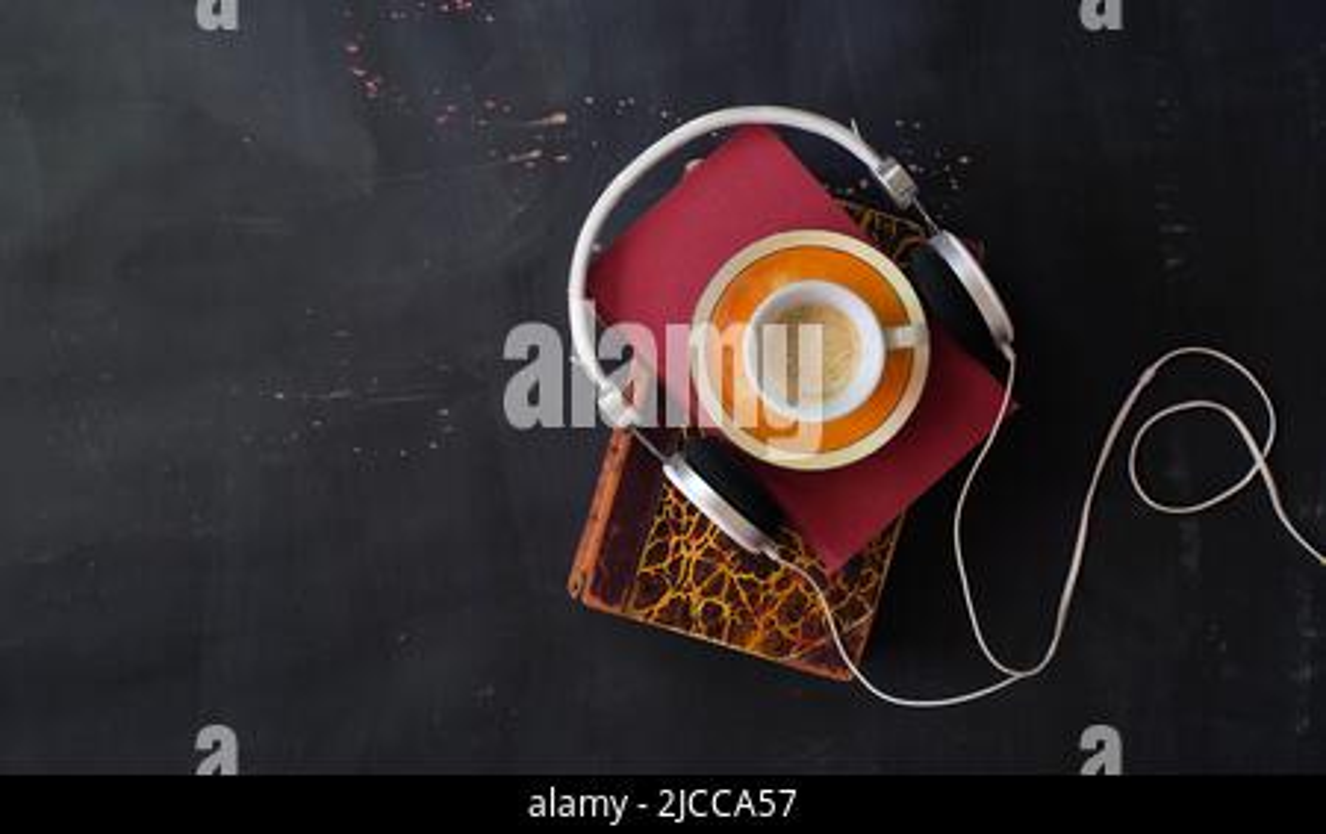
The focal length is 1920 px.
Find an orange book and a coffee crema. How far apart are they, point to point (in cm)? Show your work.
Orange book: pixel (711, 573), depth ≈ 103.8 cm
Coffee crema: pixel (811, 355), depth ≈ 97.9 cm
Difference across the image ≈ 12.6 cm
Depth difference = 103.8 - 97.9 = 5.9 cm
Straight-line distance = sqrt(difference across the image^2 + depth difference^2) = sqrt(12.6^2 + 5.9^2) = 13.9 cm
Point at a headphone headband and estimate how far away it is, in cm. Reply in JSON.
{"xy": [738, 119], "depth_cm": 97.8}
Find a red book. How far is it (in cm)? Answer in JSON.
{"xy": [690, 263], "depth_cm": 100.3}
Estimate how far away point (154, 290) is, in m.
1.087
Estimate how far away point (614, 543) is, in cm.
103.7
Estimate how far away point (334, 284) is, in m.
1.085
